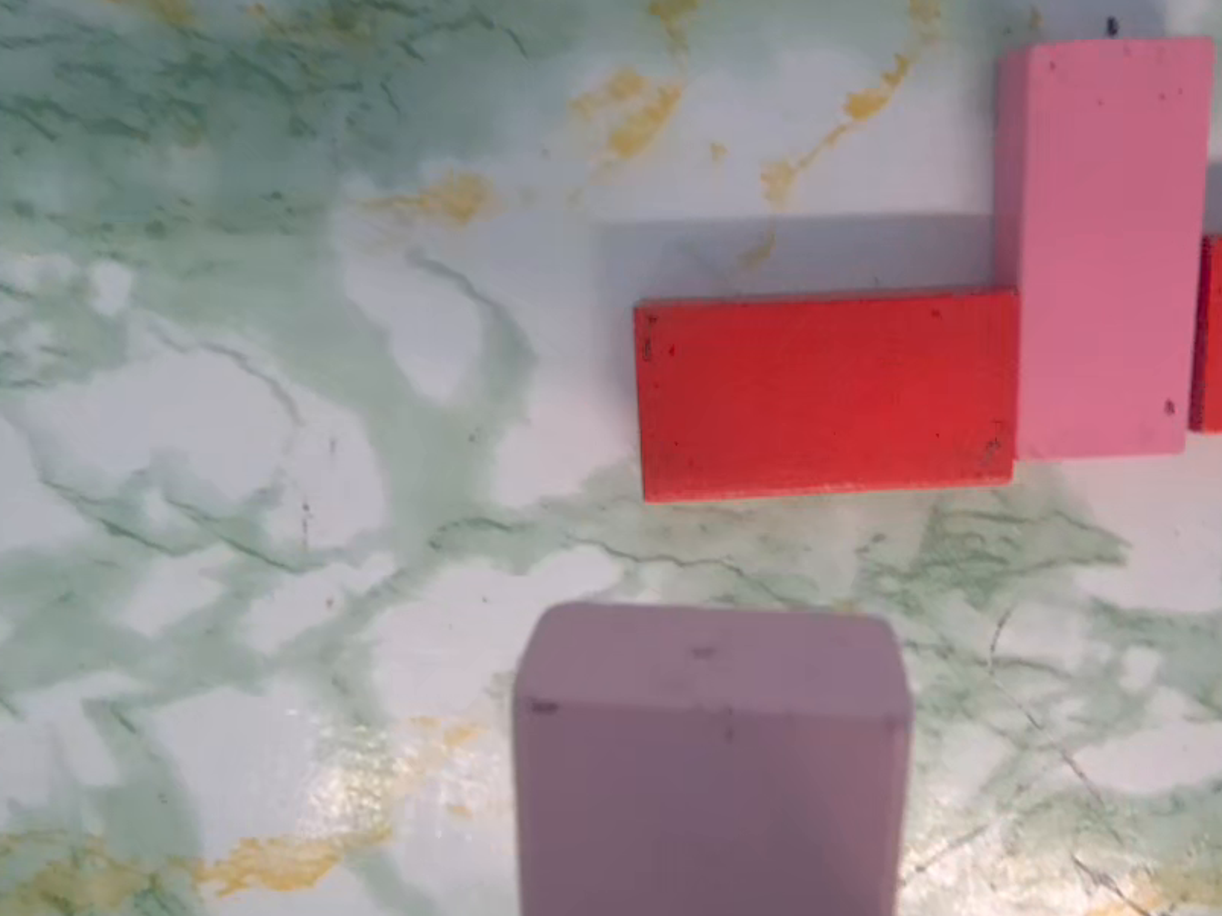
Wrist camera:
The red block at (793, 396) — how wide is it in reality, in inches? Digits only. 1.2
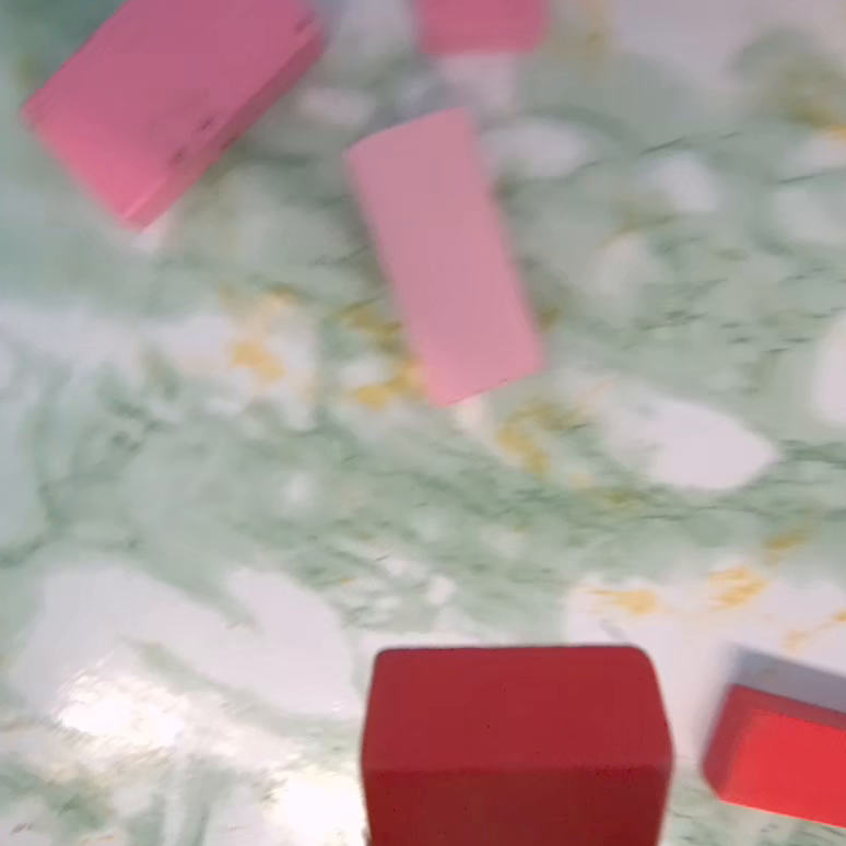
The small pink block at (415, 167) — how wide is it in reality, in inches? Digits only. 1.1
